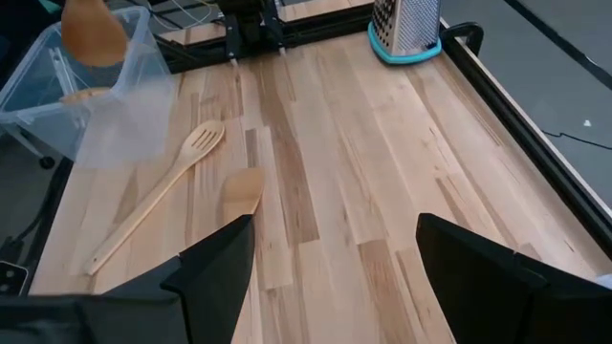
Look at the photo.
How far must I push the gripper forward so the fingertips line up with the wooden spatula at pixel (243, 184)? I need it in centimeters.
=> About 34.5 centimeters, forward only.
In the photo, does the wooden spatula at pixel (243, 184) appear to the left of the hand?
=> yes
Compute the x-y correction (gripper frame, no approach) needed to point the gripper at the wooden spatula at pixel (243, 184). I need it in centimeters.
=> Go 11.7 centimeters left and 13.1 centimeters down.
